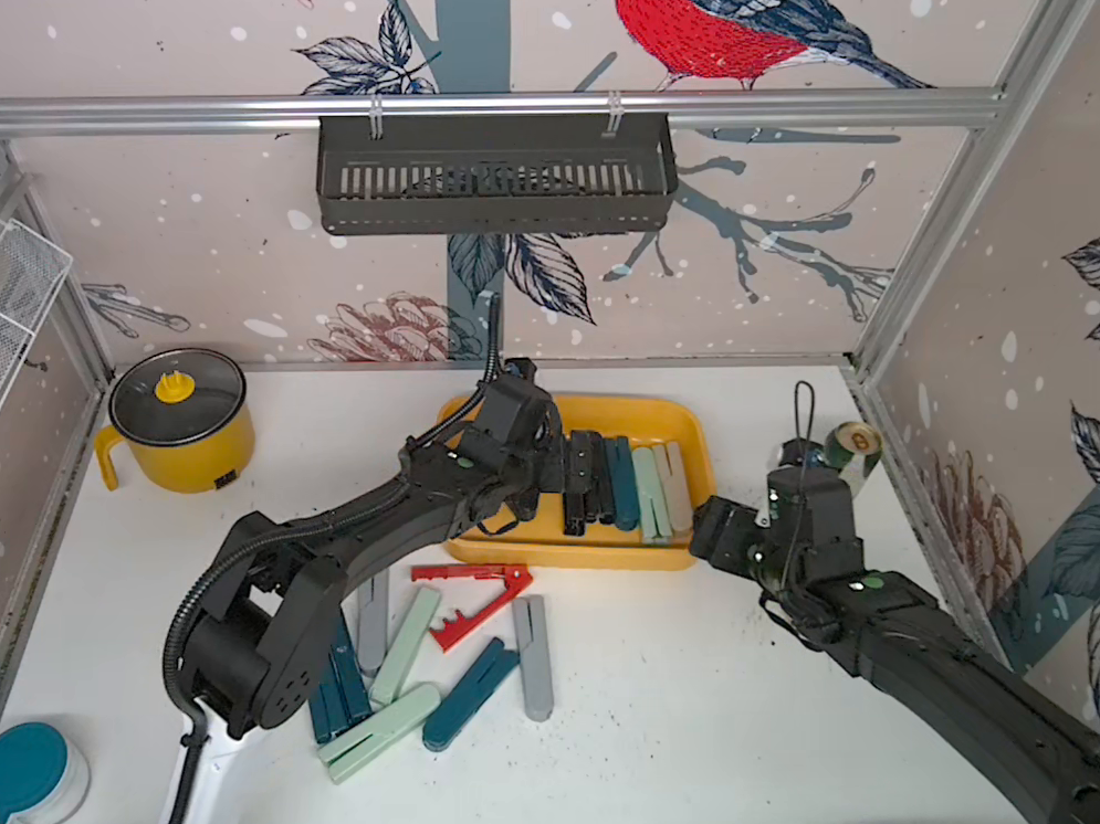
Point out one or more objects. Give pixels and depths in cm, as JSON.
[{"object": "dark teal angled pruning pliers", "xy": [493, 669], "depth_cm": 90.3}, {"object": "red open pruning pliers", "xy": [453, 632], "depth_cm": 94.0}, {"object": "yellow electric cooking pot", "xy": [187, 426], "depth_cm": 110.0}]
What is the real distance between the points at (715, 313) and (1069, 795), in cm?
87.4
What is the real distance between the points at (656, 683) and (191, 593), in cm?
59.8
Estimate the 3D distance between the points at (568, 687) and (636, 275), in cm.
59.4
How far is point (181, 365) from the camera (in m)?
1.069
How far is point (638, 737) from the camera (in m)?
0.872
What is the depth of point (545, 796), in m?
0.838
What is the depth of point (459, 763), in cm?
85.8
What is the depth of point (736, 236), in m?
1.119
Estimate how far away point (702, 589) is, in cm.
98.6
